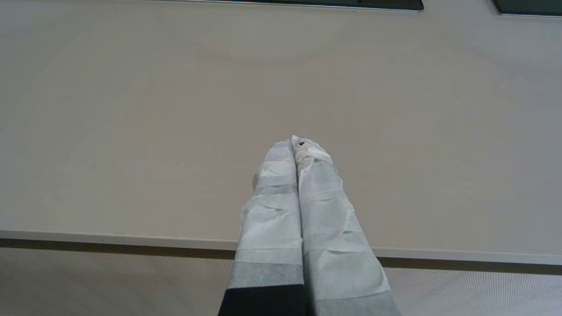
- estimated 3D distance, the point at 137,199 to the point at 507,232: 25.1 cm
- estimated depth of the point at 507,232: 23.7 cm
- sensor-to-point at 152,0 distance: 37.0 cm
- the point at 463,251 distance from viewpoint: 22.8 cm
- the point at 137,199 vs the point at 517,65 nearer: the point at 137,199
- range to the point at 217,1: 37.3 cm
